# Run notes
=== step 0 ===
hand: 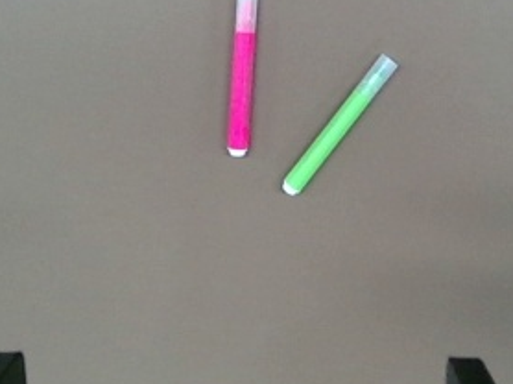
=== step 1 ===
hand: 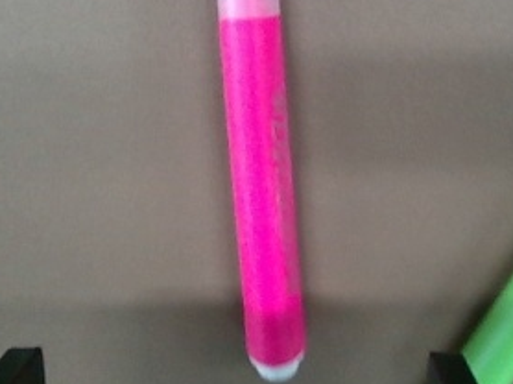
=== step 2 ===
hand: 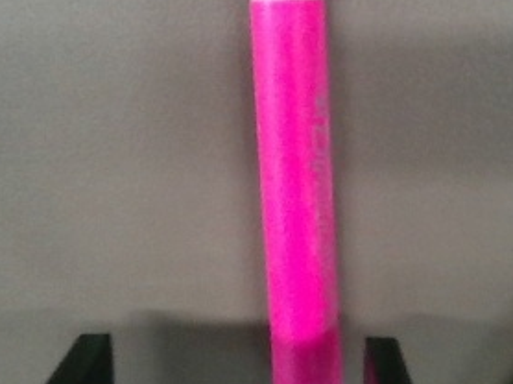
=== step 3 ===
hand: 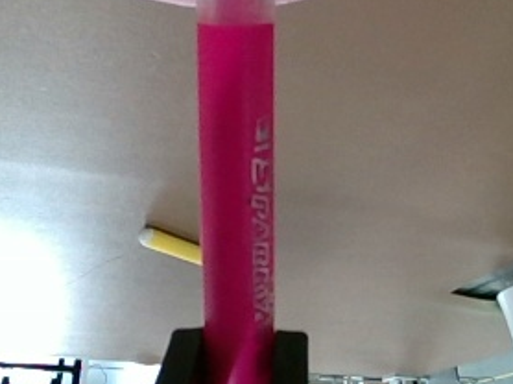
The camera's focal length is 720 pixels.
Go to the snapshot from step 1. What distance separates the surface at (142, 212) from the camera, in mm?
197 millimeters.
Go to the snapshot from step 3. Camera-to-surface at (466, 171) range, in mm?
482 millimeters.
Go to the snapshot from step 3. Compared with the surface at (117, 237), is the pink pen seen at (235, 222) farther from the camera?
No.
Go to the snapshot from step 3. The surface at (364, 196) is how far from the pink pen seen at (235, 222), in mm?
401 millimeters.
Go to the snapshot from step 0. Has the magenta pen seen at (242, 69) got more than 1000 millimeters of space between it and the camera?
No.
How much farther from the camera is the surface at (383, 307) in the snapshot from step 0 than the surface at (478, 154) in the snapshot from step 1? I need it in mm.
418 millimeters.
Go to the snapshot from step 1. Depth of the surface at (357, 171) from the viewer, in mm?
189 millimeters.
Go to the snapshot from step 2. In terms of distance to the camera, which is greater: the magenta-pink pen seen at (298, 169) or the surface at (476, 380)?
The surface at (476, 380).
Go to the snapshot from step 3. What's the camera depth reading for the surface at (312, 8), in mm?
322 millimeters.
